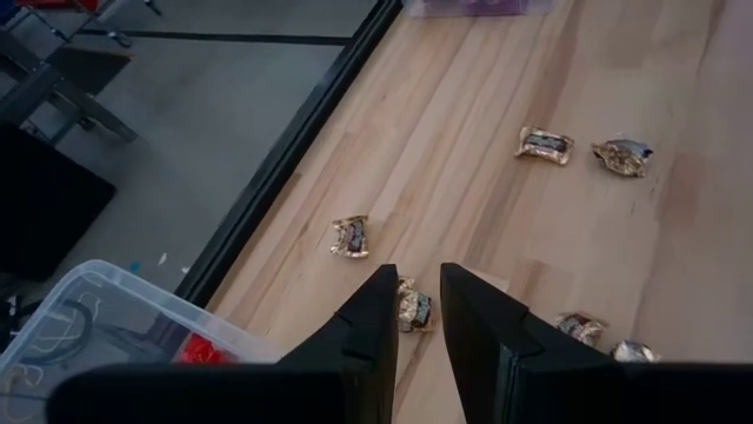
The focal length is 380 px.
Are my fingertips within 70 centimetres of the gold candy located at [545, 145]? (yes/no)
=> Yes.
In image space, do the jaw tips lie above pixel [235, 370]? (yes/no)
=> Yes.
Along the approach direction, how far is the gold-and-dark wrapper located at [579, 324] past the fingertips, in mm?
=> 137 millimetres ahead.
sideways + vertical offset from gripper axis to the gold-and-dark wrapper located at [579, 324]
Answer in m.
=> Shift 0.136 metres to the right and 0.114 metres down.
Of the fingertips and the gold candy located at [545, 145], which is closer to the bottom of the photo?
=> The fingertips are closer to the bottom edge than the gold candy located at [545, 145].
